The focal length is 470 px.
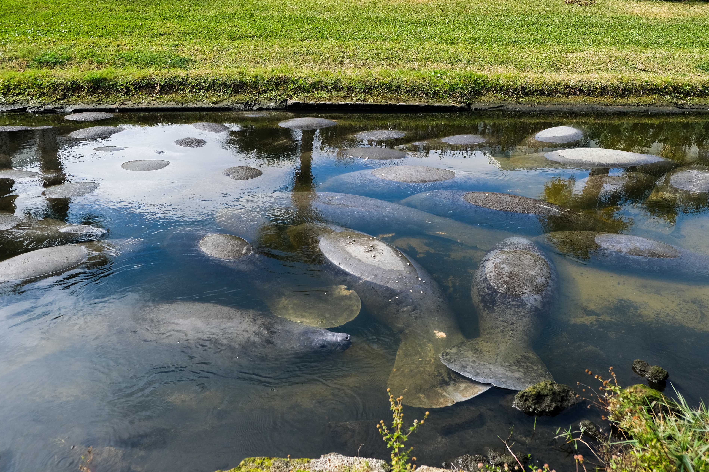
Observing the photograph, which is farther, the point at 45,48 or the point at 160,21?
the point at 160,21

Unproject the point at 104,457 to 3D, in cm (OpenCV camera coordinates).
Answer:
(-139, 123, 260)

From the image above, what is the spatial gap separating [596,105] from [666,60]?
5.36 meters

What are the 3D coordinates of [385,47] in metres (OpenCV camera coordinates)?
(1.03, -6.34, 15.73)

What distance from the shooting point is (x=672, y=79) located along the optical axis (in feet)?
40.6

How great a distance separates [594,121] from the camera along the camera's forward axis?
35.9ft

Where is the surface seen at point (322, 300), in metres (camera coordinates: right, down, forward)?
(-0.28, 0.56, 4.06)

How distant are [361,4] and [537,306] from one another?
2257 cm

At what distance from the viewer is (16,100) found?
1113cm

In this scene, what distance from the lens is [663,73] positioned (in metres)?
13.4

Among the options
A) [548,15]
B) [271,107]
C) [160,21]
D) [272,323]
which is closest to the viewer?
[272,323]

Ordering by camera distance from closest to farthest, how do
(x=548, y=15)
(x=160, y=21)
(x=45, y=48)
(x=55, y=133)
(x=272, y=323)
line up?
(x=272, y=323) → (x=55, y=133) → (x=45, y=48) → (x=160, y=21) → (x=548, y=15)

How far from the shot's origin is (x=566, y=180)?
712cm

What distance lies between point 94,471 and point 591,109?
1245 centimetres

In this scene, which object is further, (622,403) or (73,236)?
(73,236)

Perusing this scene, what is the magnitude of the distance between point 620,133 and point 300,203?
7734 millimetres

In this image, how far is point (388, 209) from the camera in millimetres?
5789

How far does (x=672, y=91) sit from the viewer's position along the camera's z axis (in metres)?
12.1

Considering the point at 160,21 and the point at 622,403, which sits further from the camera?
the point at 160,21

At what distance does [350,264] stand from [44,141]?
24.2ft

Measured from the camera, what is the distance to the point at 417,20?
2042cm

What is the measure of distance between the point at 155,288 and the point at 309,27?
16.3 m

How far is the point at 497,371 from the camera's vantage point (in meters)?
3.22
